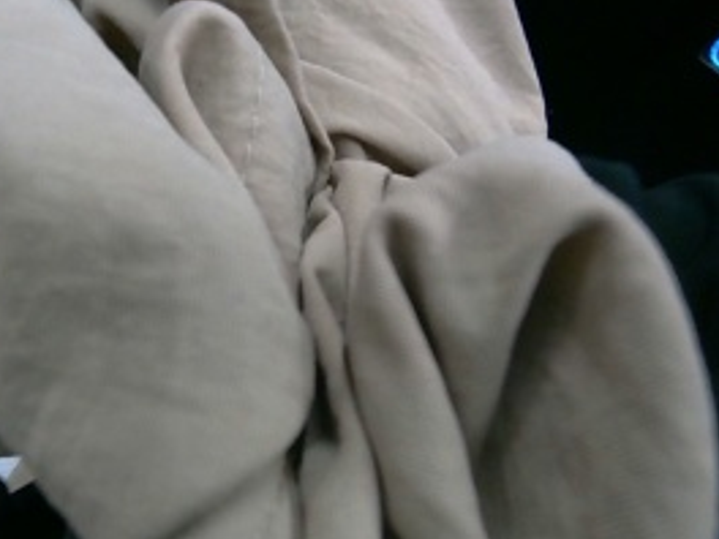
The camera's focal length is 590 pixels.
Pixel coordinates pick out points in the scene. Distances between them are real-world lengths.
[INFO] range pixel (687, 504) to pixel (428, 396): 1 inch
